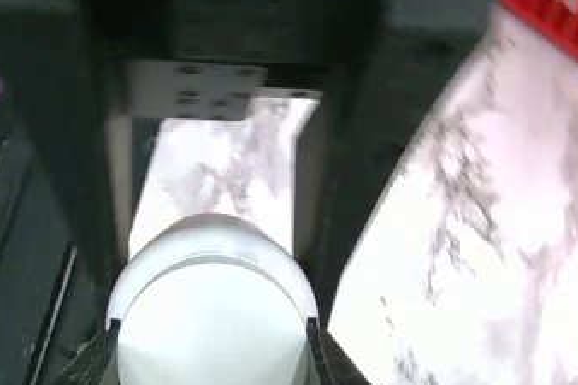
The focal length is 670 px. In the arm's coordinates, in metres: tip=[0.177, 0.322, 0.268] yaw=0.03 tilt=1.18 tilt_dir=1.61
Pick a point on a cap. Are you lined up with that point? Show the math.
Cap: at (211, 341)
Where the gripper would land if lowered vertically: (218, 347)
Gap right in the image ≈ 0.000 m
Gap up in the image ≈ -0.002 m
Image right, in the arm's axes = (cos(yaw), sin(yaw)) = (cos(0.03), sin(0.03)) = (1.000, 0.030)
Image up, in the arm's axes = (-sin(yaw), cos(yaw)) = (-0.030, 1.000)
Move = gap right × image right + gap up × image up = 0.000 × (1.000, 0.030) + (-0.002) × (-0.030, 1.000) = (0.000, -0.002) m
Target = tip + move = (0.177, 0.322) + (0.000, -0.002) = (0.177, 0.320) m
Distance to move = √(0.000² + (-0.002)²) = 0.002 m
Lined up (within 0.02 m)? 0.002 < 0.02, so yes
